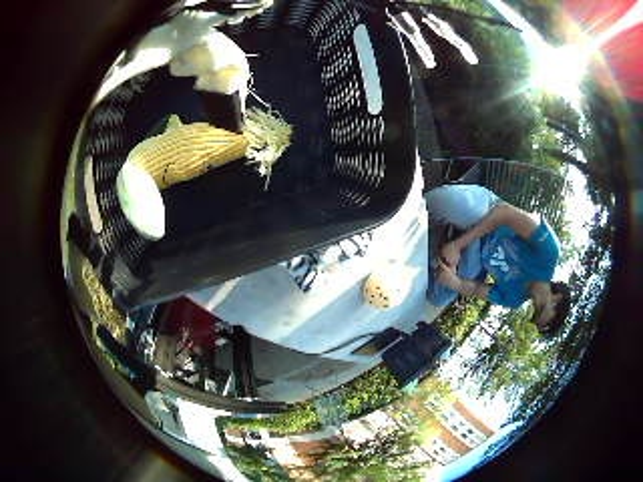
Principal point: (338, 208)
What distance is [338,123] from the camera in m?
0.177

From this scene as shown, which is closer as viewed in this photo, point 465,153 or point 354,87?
point 354,87

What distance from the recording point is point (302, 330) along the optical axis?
1.223ft

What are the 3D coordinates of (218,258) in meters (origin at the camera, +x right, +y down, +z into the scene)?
(-0.099, 0.031, 0.104)

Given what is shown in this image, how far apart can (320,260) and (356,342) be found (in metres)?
0.645

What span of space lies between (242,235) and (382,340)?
0.915 meters

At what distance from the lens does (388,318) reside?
586 mm

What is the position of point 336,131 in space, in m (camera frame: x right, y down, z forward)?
(0.001, -0.124, 0.188)

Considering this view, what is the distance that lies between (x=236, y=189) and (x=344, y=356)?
0.870 meters

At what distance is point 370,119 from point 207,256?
0.677 ft

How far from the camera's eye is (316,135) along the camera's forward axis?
0.204 m

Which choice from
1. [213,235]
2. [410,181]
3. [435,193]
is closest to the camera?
[410,181]

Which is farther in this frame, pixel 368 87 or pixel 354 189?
pixel 368 87

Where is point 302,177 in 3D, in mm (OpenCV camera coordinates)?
(-50, -65, 218)

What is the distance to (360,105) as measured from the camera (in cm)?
13.4

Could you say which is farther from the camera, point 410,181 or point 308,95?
point 308,95

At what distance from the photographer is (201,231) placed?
0.493ft

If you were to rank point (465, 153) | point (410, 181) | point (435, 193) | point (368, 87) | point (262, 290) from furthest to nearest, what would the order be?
point (465, 153), point (435, 193), point (262, 290), point (368, 87), point (410, 181)

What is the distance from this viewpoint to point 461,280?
575 mm

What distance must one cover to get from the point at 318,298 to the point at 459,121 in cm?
147.8

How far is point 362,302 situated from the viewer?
0.427 metres

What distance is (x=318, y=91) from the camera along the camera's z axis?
17.7cm

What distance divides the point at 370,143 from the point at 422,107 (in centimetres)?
120.4
